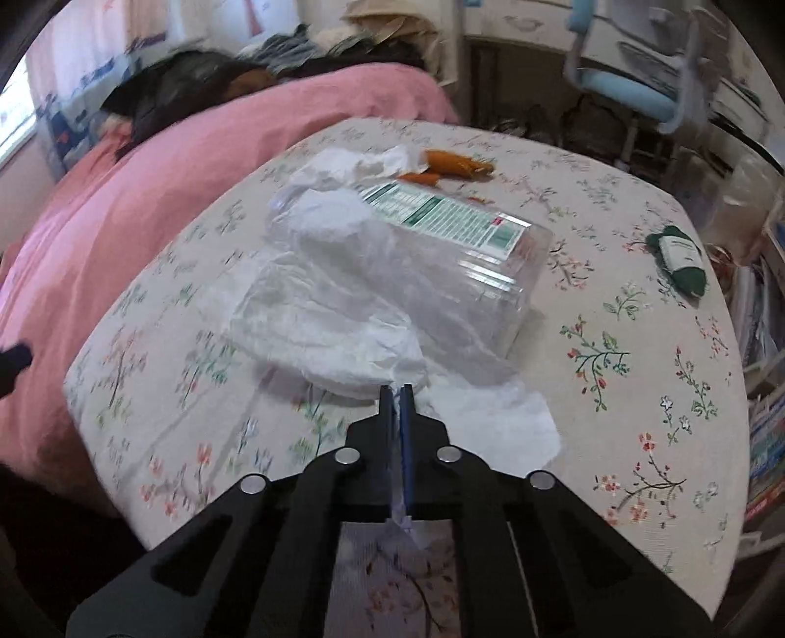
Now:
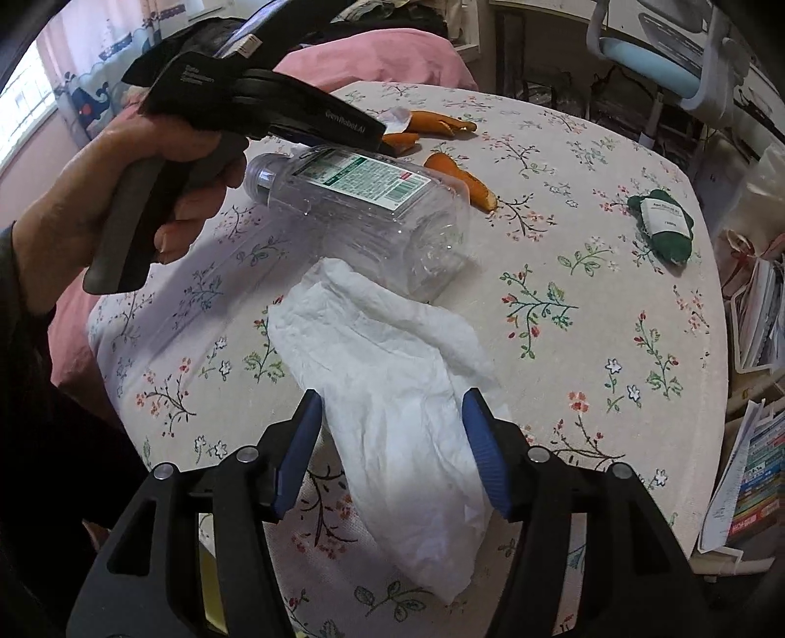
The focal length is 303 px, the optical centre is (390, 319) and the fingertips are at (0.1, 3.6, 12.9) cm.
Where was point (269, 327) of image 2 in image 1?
[314, 408]
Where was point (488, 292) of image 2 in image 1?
[554, 350]
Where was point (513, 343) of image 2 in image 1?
[587, 398]
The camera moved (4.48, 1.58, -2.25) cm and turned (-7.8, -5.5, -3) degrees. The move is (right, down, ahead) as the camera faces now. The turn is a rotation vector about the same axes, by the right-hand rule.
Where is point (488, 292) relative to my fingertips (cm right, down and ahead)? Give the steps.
Match in image 1: (554, 350)
Lens distortion: too large to triangulate
Estimated depth ≈ 15.3 cm
Right of the camera ≈ 5.1 cm
Down from the camera ≈ -1.4 cm
Offset = (right, down, depth) − fingertips = (5.1, -1.4, 15.3) − (0.1, 3.6, 12.9) = (5.0, -5.0, 2.4) cm
Between the fingers? no
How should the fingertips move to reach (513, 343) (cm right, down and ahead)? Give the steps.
Match in image 1: (587, 398)
Lens distortion: too large to triangulate
Estimated depth ≈ 13.7 cm
Right of the camera ≈ 5.9 cm
Down from the camera ≈ 1.2 cm
Offset = (right, down, depth) − fingertips = (5.9, 1.2, 13.7) − (0.1, 3.6, 12.9) = (5.8, -2.4, 0.8) cm
Between the fingers? no
